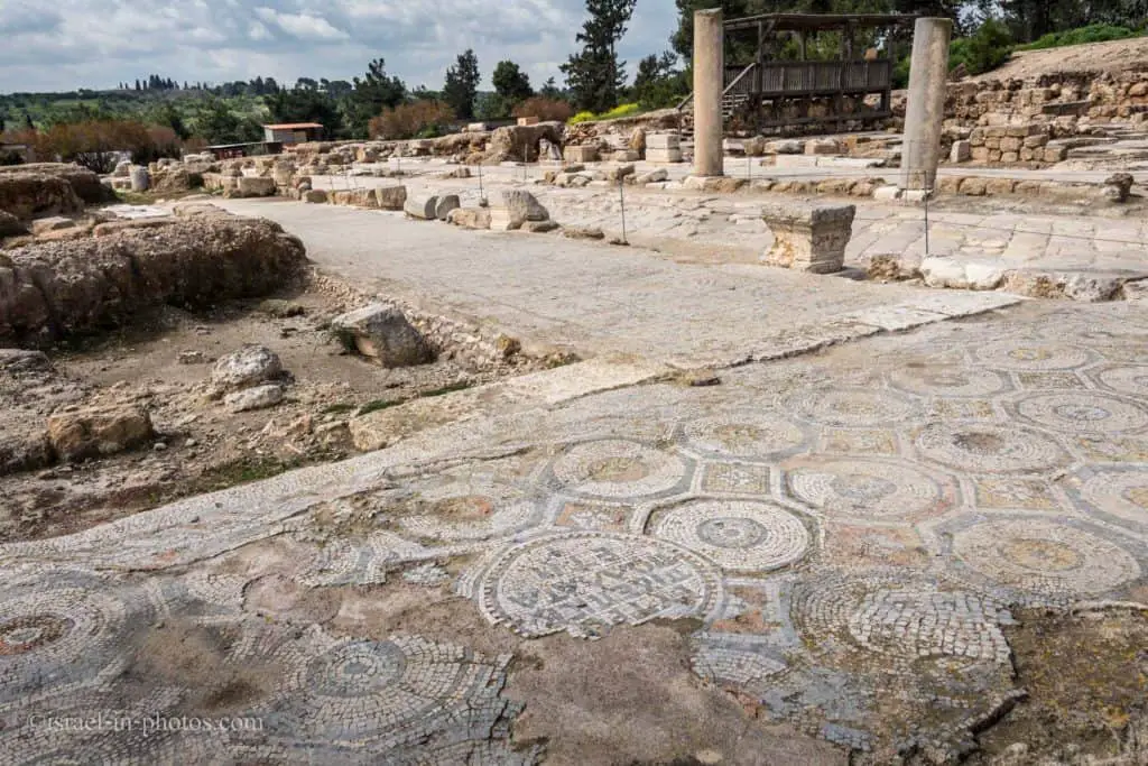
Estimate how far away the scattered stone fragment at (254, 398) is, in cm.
505.1
